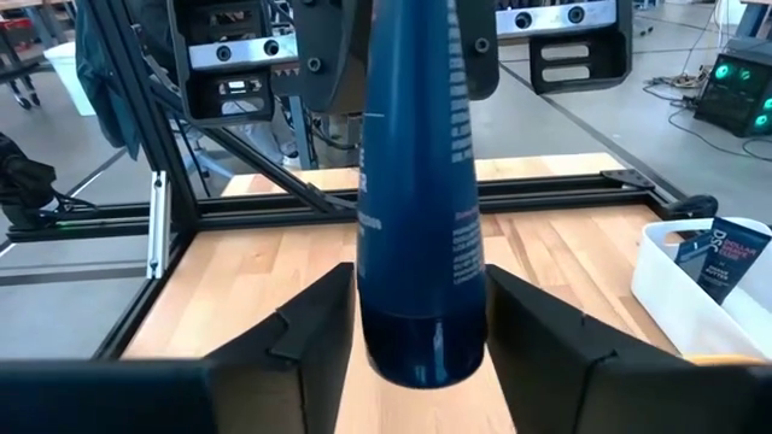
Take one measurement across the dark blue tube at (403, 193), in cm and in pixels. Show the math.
Real size ~ 2.2 cm
Edge pixels: (360, 195), (476, 191)
Size in pixels = sqrt((476 - 360)**2 + (195 - 191)**2) = 116 px
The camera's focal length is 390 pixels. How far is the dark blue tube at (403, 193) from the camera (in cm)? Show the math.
Distance = focal length * real size / size in pixels = 390 * 2.2 / 116 = 7.4 cm
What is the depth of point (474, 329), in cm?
8.0
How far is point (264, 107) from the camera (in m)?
0.17
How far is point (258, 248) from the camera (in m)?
0.57
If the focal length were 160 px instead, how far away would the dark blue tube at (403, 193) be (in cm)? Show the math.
Distance = focal length * real size / size in pixels = 160 * 2.2 / 116 = 3.0 cm
